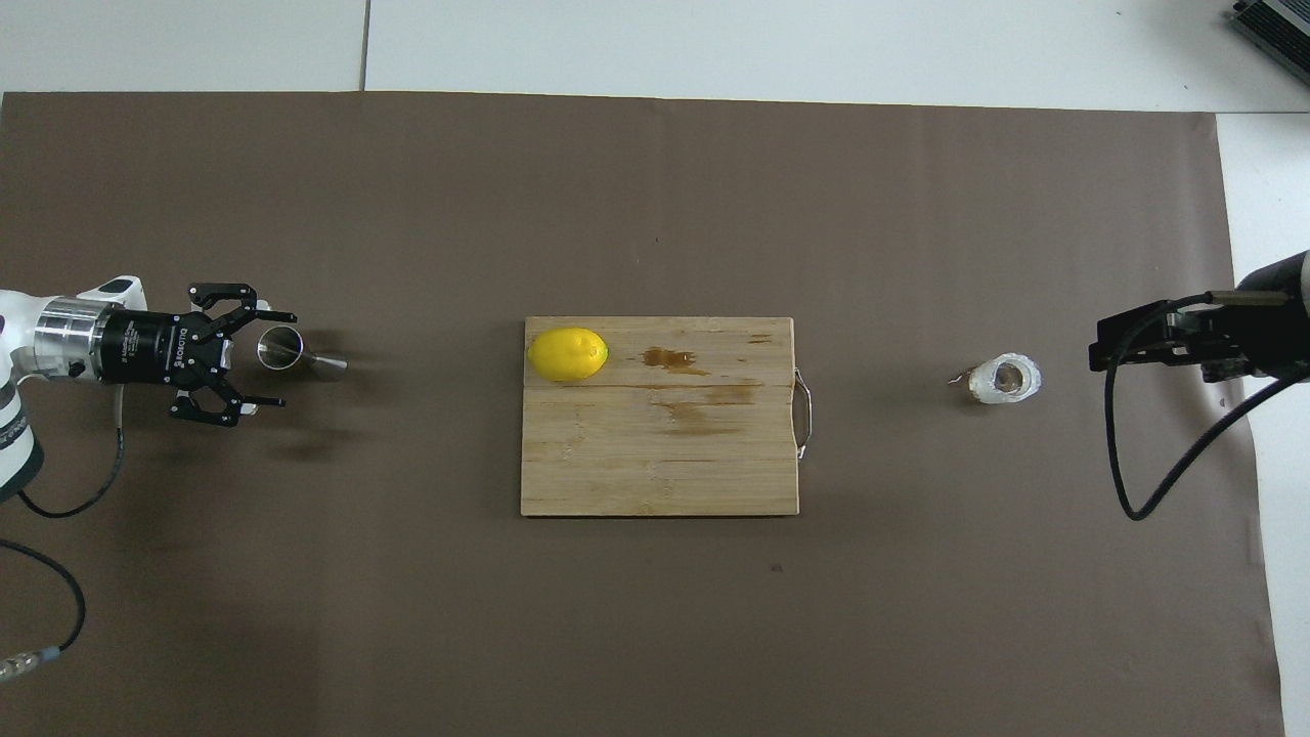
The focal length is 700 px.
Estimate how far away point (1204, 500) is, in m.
0.864
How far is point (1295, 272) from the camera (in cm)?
39.5
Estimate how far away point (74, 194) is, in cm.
90.9
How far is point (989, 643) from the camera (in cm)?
84.2
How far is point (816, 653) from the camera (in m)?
0.837
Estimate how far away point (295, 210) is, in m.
0.898
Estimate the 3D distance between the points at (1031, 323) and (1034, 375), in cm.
9.0
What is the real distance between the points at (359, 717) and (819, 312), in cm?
73.4
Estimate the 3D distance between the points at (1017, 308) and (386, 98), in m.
0.865
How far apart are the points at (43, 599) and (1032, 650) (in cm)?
117.3
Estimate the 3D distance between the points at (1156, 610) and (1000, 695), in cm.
22.1
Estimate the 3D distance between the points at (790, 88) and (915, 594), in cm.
66.9
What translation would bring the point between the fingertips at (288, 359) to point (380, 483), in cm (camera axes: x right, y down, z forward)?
6.7, 15.0, 8.7
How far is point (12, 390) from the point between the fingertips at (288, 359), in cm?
23.6
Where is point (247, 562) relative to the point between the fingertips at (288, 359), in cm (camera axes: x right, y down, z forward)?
-8.4, 24.1, 6.8
